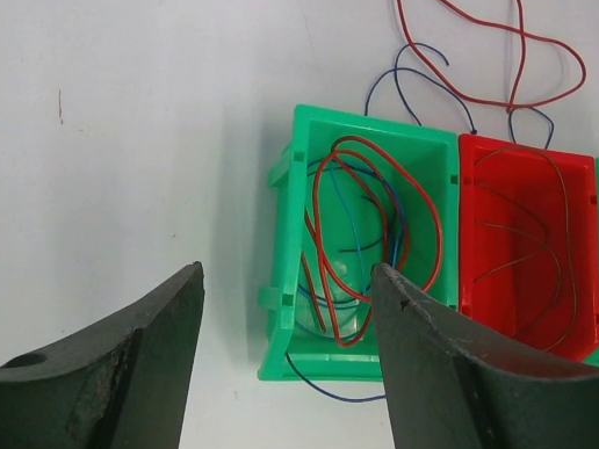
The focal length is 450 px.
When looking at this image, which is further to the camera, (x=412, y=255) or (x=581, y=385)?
(x=412, y=255)

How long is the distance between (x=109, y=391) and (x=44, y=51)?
33.2cm

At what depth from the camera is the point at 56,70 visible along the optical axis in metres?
0.324

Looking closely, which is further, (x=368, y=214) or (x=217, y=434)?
(x=368, y=214)

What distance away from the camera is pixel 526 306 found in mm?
390

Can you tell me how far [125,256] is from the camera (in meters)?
0.322

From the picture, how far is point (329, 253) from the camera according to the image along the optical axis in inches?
14.29

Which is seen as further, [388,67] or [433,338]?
[388,67]

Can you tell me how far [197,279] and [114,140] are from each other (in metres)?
0.229

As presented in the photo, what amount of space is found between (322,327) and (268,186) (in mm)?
117

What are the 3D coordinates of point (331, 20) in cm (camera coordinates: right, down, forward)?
(2.8, -17.9, 39.3)

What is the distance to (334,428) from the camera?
348mm

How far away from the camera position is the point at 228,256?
0.342 meters

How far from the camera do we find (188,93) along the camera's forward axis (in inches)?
13.76

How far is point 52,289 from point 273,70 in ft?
0.774

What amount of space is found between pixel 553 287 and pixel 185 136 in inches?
12.45

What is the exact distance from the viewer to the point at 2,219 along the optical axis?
0.994 ft

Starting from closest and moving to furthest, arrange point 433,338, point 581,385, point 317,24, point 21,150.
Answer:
point 581,385
point 433,338
point 21,150
point 317,24

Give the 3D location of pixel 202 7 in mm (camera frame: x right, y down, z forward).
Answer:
(-79, -176, 362)

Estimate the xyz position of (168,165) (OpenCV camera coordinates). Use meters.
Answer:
(-0.098, -0.045, 0.339)

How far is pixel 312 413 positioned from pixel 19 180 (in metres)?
0.271

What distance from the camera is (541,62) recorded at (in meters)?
0.453

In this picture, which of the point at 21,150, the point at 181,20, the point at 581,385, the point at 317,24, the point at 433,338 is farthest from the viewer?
the point at 317,24
